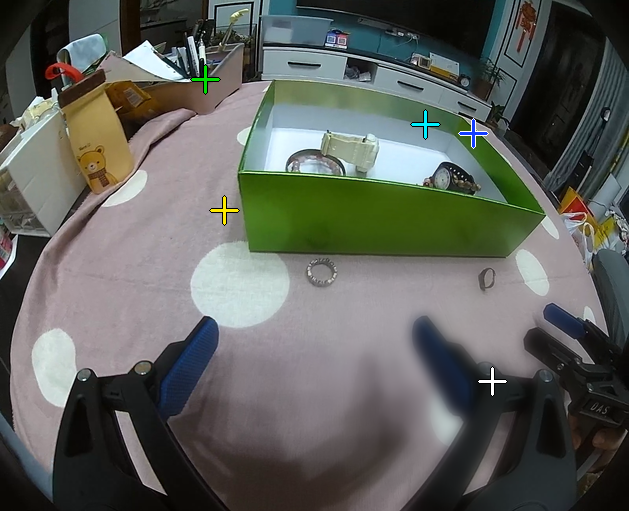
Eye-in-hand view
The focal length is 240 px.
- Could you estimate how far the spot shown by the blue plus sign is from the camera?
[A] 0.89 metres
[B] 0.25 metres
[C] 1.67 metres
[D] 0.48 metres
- B
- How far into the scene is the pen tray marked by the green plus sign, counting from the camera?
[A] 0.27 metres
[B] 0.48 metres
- A
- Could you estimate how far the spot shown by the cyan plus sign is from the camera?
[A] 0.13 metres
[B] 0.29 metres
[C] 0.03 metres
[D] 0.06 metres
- B
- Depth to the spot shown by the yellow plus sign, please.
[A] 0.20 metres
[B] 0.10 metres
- A
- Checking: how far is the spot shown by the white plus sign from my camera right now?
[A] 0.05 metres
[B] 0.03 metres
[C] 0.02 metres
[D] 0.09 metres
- A
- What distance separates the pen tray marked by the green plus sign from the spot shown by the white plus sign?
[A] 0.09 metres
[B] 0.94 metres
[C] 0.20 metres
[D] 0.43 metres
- D
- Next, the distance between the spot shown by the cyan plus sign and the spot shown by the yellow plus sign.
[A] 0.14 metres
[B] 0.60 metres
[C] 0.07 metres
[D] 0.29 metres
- D
